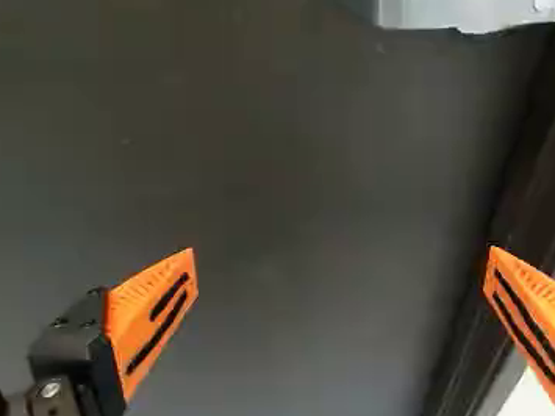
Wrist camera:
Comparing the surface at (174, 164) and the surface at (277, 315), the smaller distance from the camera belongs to the surface at (174, 164).
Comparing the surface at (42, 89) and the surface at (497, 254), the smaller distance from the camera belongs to the surface at (497, 254).
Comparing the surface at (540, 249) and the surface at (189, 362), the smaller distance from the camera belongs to the surface at (540, 249).
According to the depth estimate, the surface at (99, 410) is 12.9 cm from the camera.
